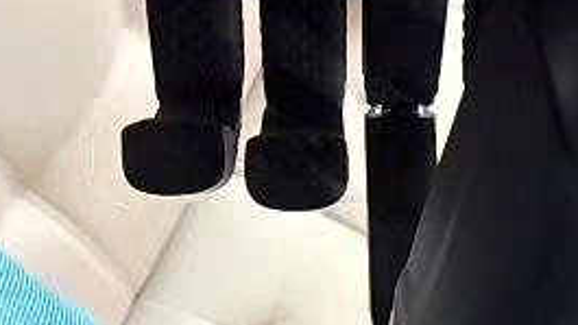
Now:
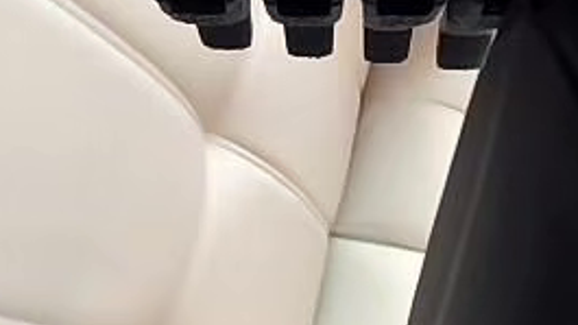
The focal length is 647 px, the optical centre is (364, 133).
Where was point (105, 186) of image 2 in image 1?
[34, 18]
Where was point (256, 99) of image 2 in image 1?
hidden
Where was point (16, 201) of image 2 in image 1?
out of view
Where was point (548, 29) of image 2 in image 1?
on the gripper
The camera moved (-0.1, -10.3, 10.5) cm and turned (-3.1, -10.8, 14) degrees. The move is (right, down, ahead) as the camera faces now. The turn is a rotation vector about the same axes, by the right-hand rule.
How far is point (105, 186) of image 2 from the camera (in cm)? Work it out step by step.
Same point in image 1: (34, 18)
Lens distortion: small
With the camera's turn undone = (34, 18) rotated by (3.1, 10.8, -14) degrees = (153, 56)
Disparity in y = 56 - 186 = -130 px
Pixels from centre = 56 - 133 = -77 px
Depth = (focal length × move down - pixels from centre × move ahead) / disparity = (647 × (-10.3) - (-77) × 10.5) / (-130) = (-6664.1 - (-808.5)) / (-130) = -5855.6 / (-130) = 45.0 cm
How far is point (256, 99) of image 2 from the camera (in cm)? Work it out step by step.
Same point in image 1: hidden, so can't triangulate
Estimated depth ≈ 60.9 cm
